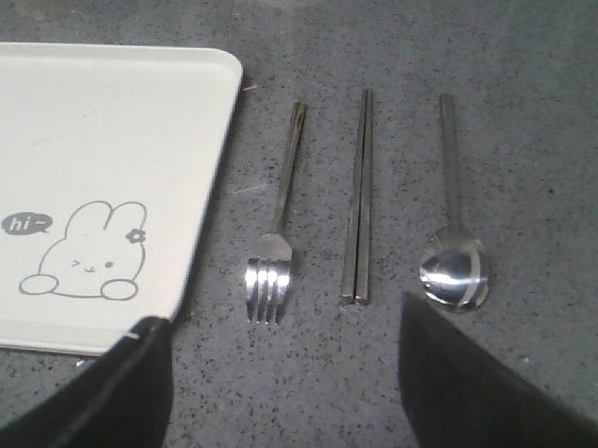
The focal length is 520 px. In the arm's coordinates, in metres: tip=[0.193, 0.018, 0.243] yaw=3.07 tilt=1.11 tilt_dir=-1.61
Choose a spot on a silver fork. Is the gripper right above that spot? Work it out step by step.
Silver fork: at (268, 268)
Going straight down, the gripper lands: below the image
Offset right in the image ≈ -0.020 m
Offset up in the image ≈ 0.118 m
Image right, in the arm's axes = (cos(yaw), sin(yaw)) = (cos(3.07), sin(3.07)) = (-0.997, 0.072)
Image up, in the arm's axes = (-sin(yaw), cos(yaw)) = (-0.072, -0.997)
Move = offset right × image right + offset up × image up = -0.020 × (-0.997, 0.072) + 0.118 × (-0.072, -0.997) = (0.011, -0.119) m
New position = tip + move = (0.193, 0.018) + (0.011, -0.119) = (0.204, -0.101) m
Distance to move = √(0.011² + (-0.119)²) = 0.120 m
Lined up (within 0.02 m)? 0.120 ≥ 0.02, so no
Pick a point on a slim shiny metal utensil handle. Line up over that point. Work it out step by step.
Slim shiny metal utensil handle: at (299, 107)
Going straight down, the gripper lands: below the image
Offset right in the image ≈ 0.000 m
Offset up in the image ≈ 0.260 m
Image right, in the arm's axes = (cos(yaw), sin(yaw)) = (cos(3.07), sin(3.07)) = (-0.997, 0.072)
Image up, in the arm's axes = (-sin(yaw), cos(yaw)) = (-0.072, -0.997)
Move = offset right × image right + offset up × image up = 0.000 × (-0.997, 0.072) + 0.260 × (-0.072, -0.997) = (-0.019, -0.259) m
New position = tip + move = (0.193, 0.018) + (-0.019, -0.259) = (0.174, -0.241) m
Distance to move = √((-0.019)² + (-0.259)²) = 0.260 m
Lined up before moving (within 0.02 m)? 0.260 ≥ 0.02, so no
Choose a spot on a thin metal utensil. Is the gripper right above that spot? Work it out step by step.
Thin metal utensil: at (358, 248)
Going straight down, the gripper lands: below the image
Offset right in the image ≈ 0.031 m
Offset up in the image ≈ 0.131 m
Image right, in the arm's axes = (cos(yaw), sin(yaw)) = (cos(3.07), sin(3.07)) = (-0.997, 0.072)
Image up, in the arm's axes = (-sin(yaw), cos(yaw)) = (-0.072, -0.997)
Move = offset right × image right + offset up × image up = 0.031 × (-0.997, 0.072) + 0.131 × (-0.072, -0.997) = (-0.040, -0.128) m
New position = tip + move = (0.193, 0.018) + (-0.040, -0.128) = (0.153, -0.110) m
Distance to move = √((-0.040)² + (-0.128)²) = 0.134 m
Lined up (within 0.02 m)? 0.134 ≥ 0.02, so no
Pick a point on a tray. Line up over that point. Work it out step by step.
Tray: at (82, 151)
Going straight down, the gripper lands: below the image
Offset right in the image ≈ -0.152 m
Offset up in the image ≈ 0.223 m
Image right, in the arm's axes = (cos(yaw), sin(yaw)) = (cos(3.07), sin(3.07)) = (-0.997, 0.072)
Image up, in the arm's axes = (-sin(yaw), cos(yaw)) = (-0.072, -0.997)
Move = offset right × image right + offset up × image up = -0.152 × (-0.997, 0.072) + 0.223 × (-0.072, -0.997) = (0.135, -0.233) m
New position = tip + move = (0.193, 0.018) + (0.135, -0.233) = (0.328, -0.215) m
Distance to move = √(0.135² + (-0.233)²) = 0.269 m
Lined up before moving (within 0.02 m)? 0.269 ≥ 0.02, so no
